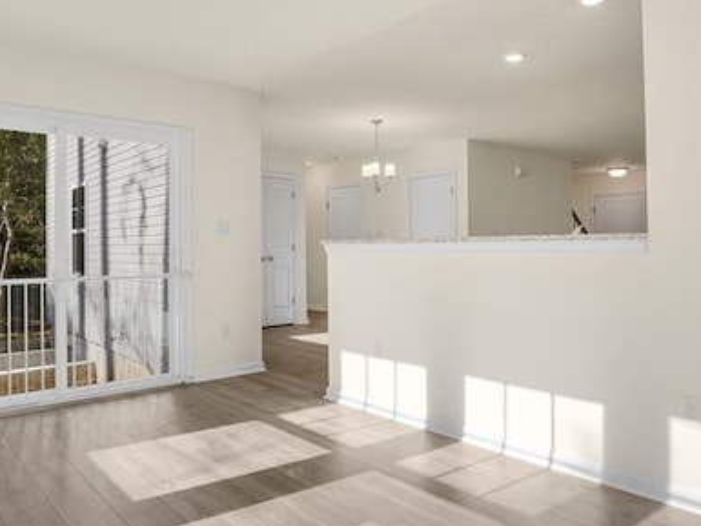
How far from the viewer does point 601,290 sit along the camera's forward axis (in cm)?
277

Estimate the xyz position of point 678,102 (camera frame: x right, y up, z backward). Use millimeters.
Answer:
(1388, 681, -2493)

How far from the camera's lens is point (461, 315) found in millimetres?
3458

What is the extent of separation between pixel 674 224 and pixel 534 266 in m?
0.71

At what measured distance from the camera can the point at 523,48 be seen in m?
4.24

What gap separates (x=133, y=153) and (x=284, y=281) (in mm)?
4131

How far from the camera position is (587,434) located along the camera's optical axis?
9.32 feet

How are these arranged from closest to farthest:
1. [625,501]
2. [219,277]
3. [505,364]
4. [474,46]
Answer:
[625,501]
[505,364]
[474,46]
[219,277]

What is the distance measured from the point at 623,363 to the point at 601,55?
2.74 m

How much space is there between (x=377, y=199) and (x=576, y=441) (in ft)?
21.5

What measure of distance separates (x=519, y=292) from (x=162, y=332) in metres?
3.03

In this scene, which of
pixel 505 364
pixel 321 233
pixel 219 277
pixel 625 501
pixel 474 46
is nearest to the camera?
pixel 625 501

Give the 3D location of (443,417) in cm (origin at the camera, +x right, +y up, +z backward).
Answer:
(55, -92, -357)

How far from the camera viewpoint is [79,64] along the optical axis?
4.31 meters

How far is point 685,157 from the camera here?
2.48 metres

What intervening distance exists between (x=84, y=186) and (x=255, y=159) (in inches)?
58.2

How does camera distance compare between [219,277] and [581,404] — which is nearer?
[581,404]

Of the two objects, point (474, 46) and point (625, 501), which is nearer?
point (625, 501)

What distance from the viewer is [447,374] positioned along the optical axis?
3.55m

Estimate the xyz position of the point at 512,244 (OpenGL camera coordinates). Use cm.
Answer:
(86, 10, -315)

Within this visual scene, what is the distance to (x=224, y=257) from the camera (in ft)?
16.8

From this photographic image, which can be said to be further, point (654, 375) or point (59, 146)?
point (59, 146)

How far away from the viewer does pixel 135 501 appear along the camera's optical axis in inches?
102
